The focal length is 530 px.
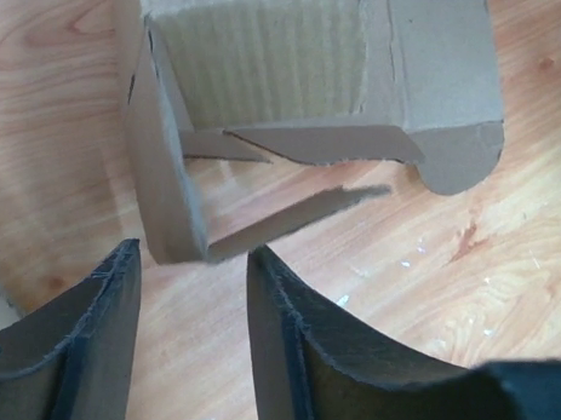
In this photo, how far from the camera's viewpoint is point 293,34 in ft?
0.39

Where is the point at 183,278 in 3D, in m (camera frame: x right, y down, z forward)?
(-0.042, 0.029, 0.221)

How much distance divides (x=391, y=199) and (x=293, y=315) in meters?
0.17

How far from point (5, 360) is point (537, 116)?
0.970 feet

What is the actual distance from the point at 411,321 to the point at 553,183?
111 millimetres

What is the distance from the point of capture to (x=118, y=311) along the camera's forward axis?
0.10m

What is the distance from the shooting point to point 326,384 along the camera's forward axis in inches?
2.61

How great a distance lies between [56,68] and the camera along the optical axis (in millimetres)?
208

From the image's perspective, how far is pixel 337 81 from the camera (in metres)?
0.13

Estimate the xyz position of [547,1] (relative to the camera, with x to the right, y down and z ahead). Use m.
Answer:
(0.145, -0.115, 0.308)

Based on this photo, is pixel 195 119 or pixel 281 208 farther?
pixel 281 208

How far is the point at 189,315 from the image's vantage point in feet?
0.72

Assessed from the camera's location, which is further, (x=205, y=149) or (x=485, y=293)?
(x=485, y=293)

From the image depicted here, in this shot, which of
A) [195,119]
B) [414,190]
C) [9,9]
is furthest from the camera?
[414,190]

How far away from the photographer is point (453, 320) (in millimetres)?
266

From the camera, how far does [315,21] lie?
117 millimetres

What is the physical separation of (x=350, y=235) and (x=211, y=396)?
0.312 ft

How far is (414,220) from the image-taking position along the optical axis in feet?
0.87

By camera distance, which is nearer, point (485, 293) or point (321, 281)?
point (321, 281)

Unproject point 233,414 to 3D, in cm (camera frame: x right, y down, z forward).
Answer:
(-2.1, 8.6, 22.3)

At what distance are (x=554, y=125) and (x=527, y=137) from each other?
0.064 feet

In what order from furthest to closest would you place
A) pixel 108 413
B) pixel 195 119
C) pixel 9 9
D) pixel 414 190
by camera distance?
pixel 414 190 → pixel 9 9 → pixel 195 119 → pixel 108 413

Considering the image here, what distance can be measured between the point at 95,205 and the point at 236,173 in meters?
0.06
